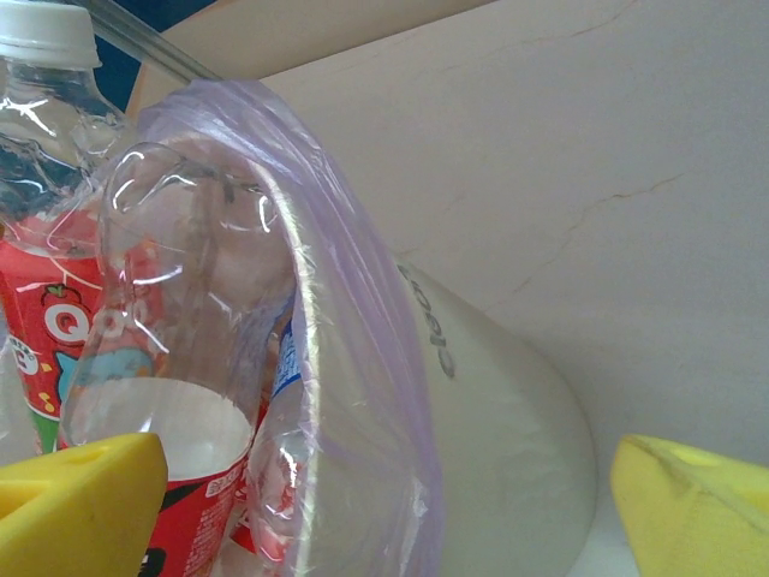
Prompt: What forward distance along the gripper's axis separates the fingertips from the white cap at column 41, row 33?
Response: About 10.9 cm along the axis.

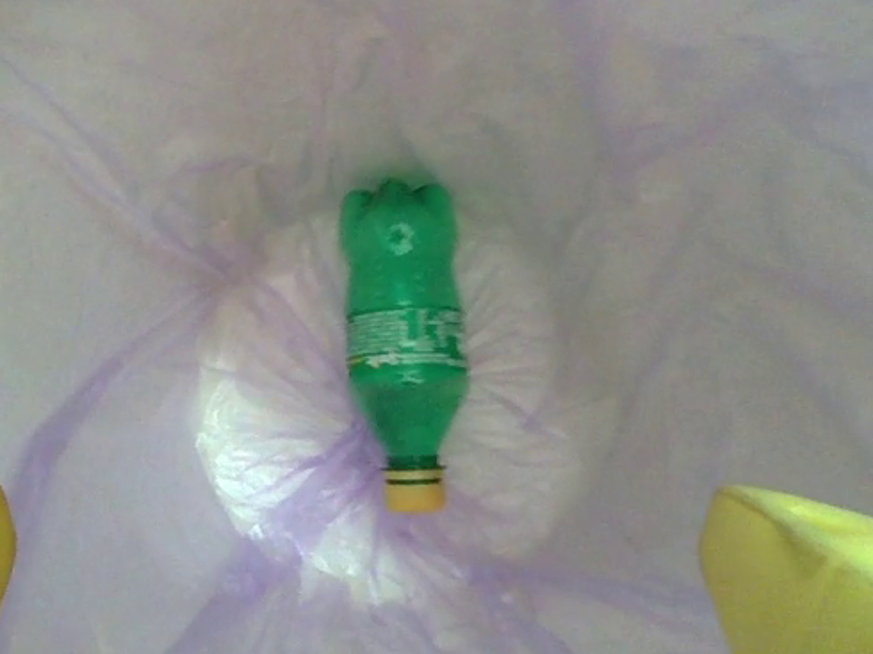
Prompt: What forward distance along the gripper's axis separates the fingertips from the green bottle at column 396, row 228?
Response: About 25.8 cm along the axis.

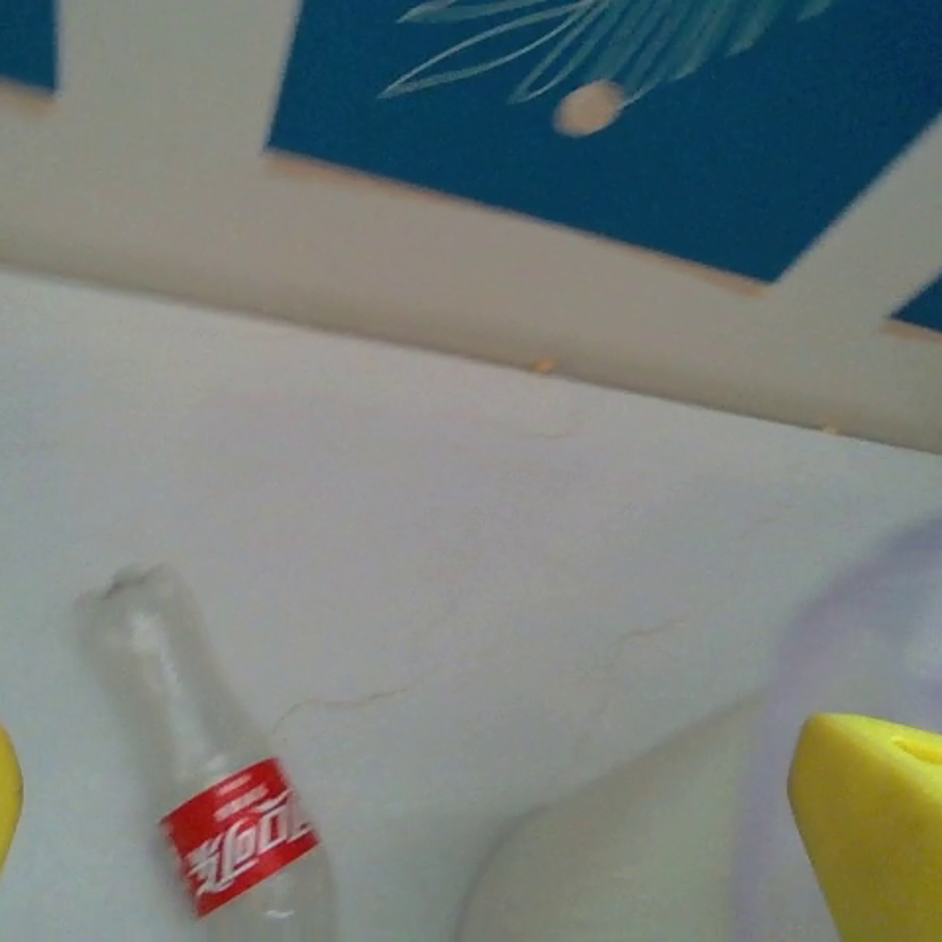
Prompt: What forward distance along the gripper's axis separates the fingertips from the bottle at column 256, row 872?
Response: About 15.0 cm along the axis.

